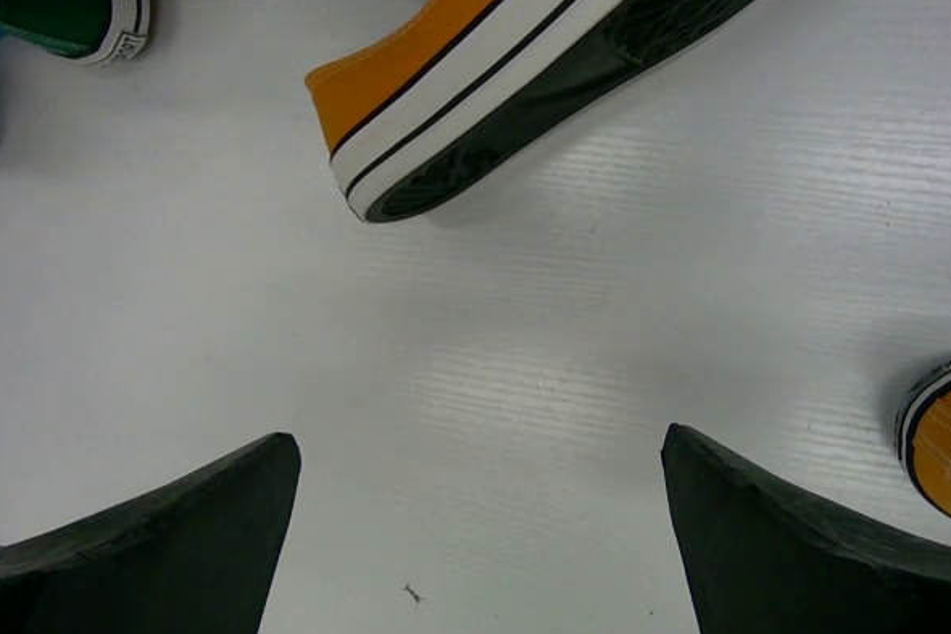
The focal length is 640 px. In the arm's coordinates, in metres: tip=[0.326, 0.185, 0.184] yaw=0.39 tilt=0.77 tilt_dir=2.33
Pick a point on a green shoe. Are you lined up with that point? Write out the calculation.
Green shoe: at (87, 16)
Where the gripper would land if lowered vertically: (603, 346)
Offset right in the picture ≈ -0.237 m
Offset up in the picture ≈ 0.158 m
Picture right, in the arm's axes = (cos(yaw), sin(yaw)) = (cos(0.39), sin(0.39)) = (0.925, 0.380)
Picture up, in the arm's axes = (-sin(yaw), cos(yaw)) = (-0.380, 0.925)
Move = offset right × picture right + offset up × picture up = -0.237 × (0.925, 0.380) + 0.158 × (-0.380, 0.925) = (-0.279, 0.056) m
New position = tip + move = (0.326, 0.185) + (-0.279, 0.056) = (0.047, 0.241) m
Distance to move = √((-0.279)² + 0.056²) = 0.285 m
Lined up (within 0.02 m)? 0.285 ≥ 0.02, so no
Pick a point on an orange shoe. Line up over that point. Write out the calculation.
Orange shoe: at (510, 49)
Where the gripper would land if lowered vertically: (603, 346)
Offset right in the picture ≈ -0.016 m
Offset up in the picture ≈ 0.109 m
Picture right, in the arm's axes = (cos(yaw), sin(yaw)) = (cos(0.39), sin(0.39)) = (0.925, 0.380)
Picture up, in the arm's axes = (-sin(yaw), cos(yaw)) = (-0.380, 0.925)
Move = offset right × picture right + offset up × picture up = -0.016 × (0.925, 0.380) + 0.109 × (-0.380, 0.925) = (-0.056, 0.095) m
New position = tip + move = (0.326, 0.185) + (-0.056, 0.095) = (0.270, 0.280) m
Distance to move = √((-0.056)² + 0.095²) = 0.110 m
Lined up before the move (within 0.02 m)? 0.110 ≥ 0.02, so no
